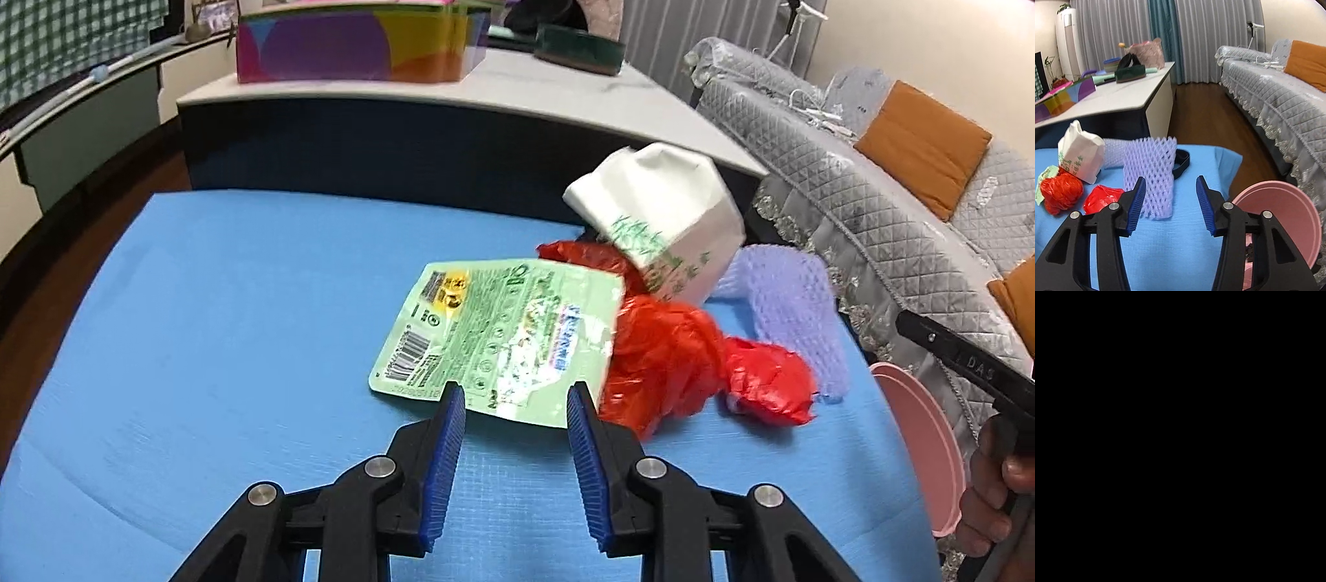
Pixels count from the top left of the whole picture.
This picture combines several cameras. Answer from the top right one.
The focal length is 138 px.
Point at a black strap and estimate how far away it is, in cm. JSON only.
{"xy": [1182, 161], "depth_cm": 24.5}
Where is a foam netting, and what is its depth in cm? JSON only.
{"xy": [1151, 172], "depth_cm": 21.5}
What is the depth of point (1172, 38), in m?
1.48
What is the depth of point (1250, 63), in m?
1.00
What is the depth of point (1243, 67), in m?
0.78
